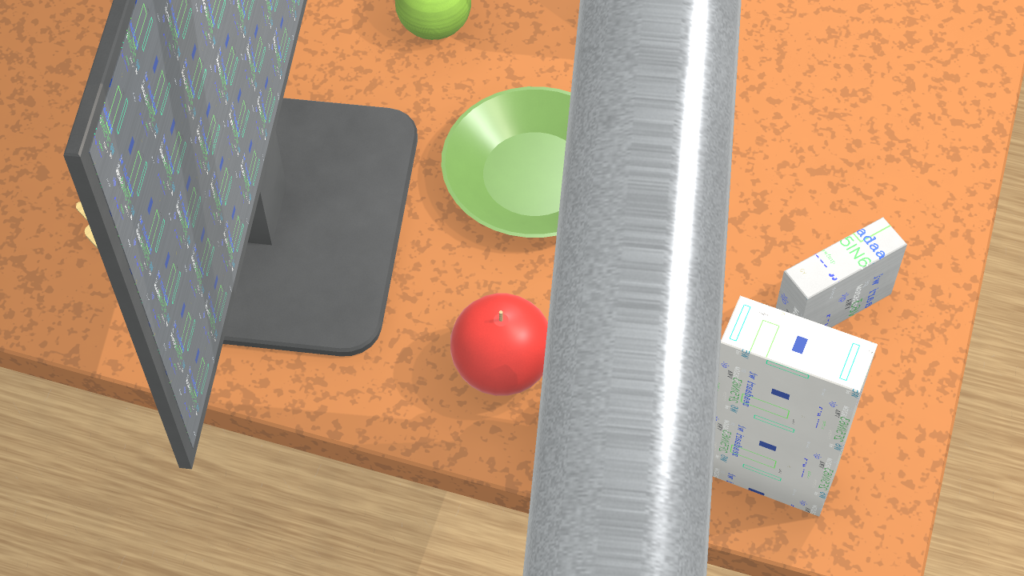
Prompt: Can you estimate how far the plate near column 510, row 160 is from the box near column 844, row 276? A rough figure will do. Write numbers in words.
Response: Twenty-eight centimetres.

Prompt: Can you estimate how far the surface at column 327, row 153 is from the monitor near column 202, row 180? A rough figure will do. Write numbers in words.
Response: Thirty-one centimetres.

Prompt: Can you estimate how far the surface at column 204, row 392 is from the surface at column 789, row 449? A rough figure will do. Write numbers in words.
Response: Thirty-seven centimetres.

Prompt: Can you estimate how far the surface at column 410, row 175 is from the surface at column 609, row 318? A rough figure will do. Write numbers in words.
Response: Eighty-eight centimetres.

